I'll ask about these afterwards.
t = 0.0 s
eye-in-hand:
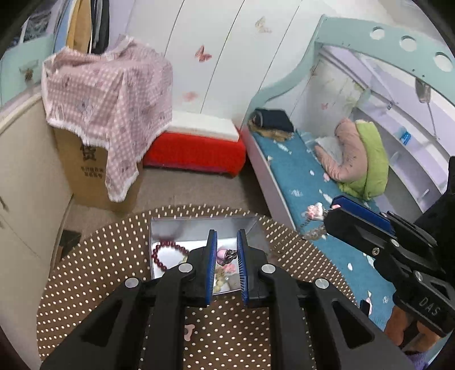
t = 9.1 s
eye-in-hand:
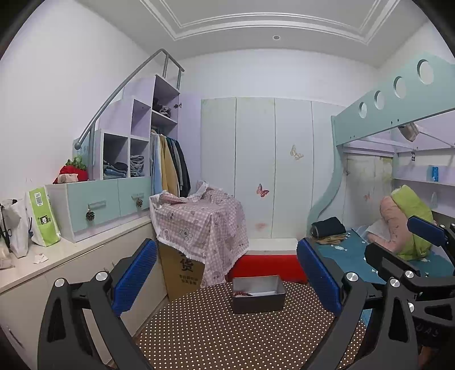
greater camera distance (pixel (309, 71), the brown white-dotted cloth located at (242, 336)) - pixel (309, 71)
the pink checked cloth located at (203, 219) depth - 106.5 cm
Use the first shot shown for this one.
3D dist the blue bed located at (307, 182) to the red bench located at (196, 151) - 79.0 cm
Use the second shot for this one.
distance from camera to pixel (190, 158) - 176.7 cm
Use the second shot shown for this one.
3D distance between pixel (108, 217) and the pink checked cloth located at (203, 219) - 59.5 cm
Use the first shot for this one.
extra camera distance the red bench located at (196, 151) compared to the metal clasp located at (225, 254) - 110.5 cm
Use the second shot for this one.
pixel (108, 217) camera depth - 85.7 cm
